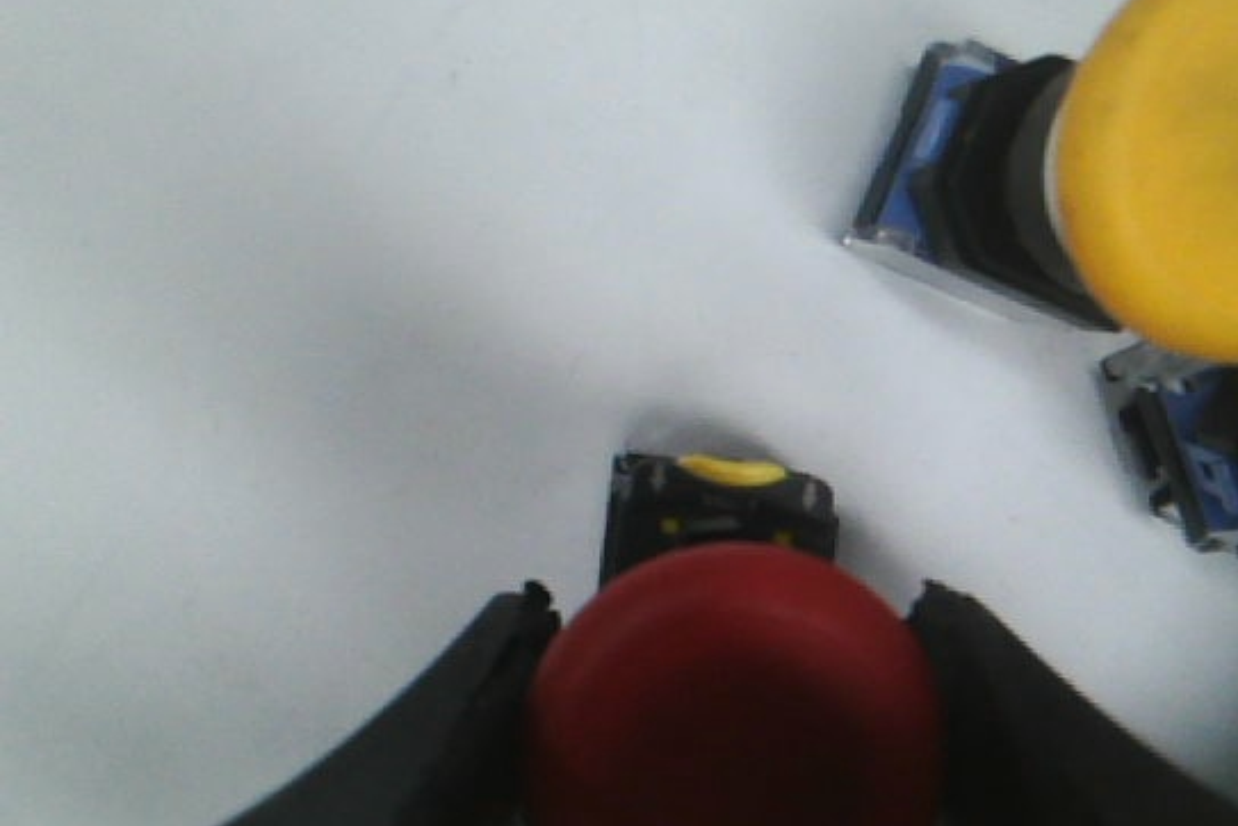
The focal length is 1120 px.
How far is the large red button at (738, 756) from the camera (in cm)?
10.4
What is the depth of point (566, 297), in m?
0.168
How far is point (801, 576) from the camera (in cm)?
10.3
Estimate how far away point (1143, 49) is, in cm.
10.1
